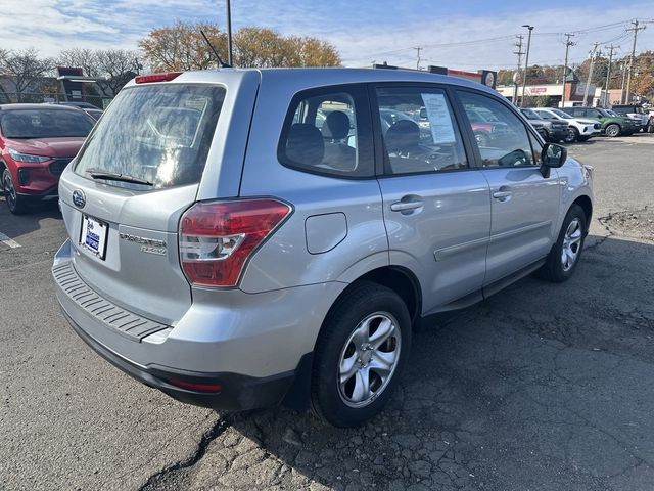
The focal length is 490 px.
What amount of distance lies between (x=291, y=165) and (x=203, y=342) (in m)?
0.86

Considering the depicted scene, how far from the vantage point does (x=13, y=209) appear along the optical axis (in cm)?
747

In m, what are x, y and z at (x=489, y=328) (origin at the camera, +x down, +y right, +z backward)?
(0.66, 1.29, -3.90)

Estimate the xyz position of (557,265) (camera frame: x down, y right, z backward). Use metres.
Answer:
(0.19, 2.17, -4.64)

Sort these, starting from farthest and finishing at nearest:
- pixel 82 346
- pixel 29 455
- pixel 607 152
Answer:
1. pixel 607 152
2. pixel 82 346
3. pixel 29 455

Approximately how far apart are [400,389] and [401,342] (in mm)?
410

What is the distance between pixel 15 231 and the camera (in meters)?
6.62

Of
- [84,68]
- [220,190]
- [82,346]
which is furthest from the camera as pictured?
[84,68]

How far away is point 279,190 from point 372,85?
3.25ft

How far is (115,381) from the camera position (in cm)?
313

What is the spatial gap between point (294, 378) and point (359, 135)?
128 centimetres

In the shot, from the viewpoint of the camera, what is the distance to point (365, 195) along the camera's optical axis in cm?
245

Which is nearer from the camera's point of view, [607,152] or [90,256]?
[90,256]

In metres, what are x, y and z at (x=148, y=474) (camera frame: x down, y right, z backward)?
(1.09, -0.85, -2.36)

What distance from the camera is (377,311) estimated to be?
8.46 feet

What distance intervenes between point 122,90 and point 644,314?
435 centimetres

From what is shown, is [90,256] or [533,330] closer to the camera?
[90,256]

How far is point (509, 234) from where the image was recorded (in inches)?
144

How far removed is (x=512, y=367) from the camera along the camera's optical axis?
131 inches

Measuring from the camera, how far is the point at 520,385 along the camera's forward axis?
3102mm

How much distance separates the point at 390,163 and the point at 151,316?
57.4 inches

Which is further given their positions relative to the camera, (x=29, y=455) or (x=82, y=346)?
(x=82, y=346)

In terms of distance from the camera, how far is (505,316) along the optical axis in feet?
13.5
